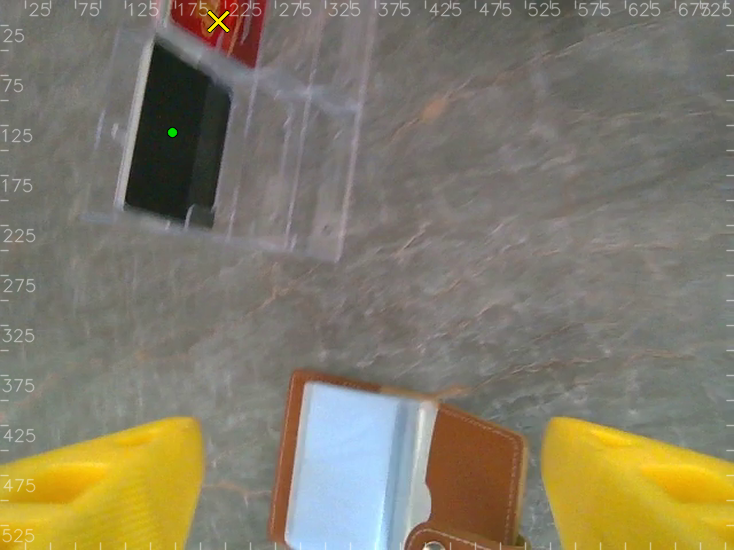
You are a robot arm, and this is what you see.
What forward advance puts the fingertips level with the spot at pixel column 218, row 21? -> In the gripper's forward direction, the gap from the tips to the spot at pixel column 218, row 21 measures 21.1 cm.
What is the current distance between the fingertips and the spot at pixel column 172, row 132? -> The straight-line distance between the gripper tips and the spot at pixel column 172, row 132 is 20.6 cm.
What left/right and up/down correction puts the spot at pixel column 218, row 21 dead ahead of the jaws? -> The in-plane displacement between the gripper axis and the spot at pixel column 218, row 21 amounts to 8.4 cm to the left and 8.9 cm up.
